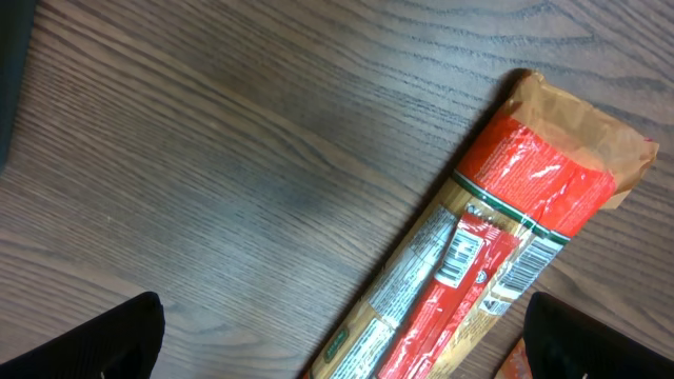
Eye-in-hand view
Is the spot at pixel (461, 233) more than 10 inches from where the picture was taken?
no
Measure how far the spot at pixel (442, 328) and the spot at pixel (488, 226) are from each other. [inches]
2.7 inches
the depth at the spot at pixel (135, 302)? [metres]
0.083 metres
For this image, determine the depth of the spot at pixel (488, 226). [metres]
0.189 metres
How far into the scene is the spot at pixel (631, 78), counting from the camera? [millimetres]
198 millimetres
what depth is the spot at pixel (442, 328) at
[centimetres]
20.7 centimetres
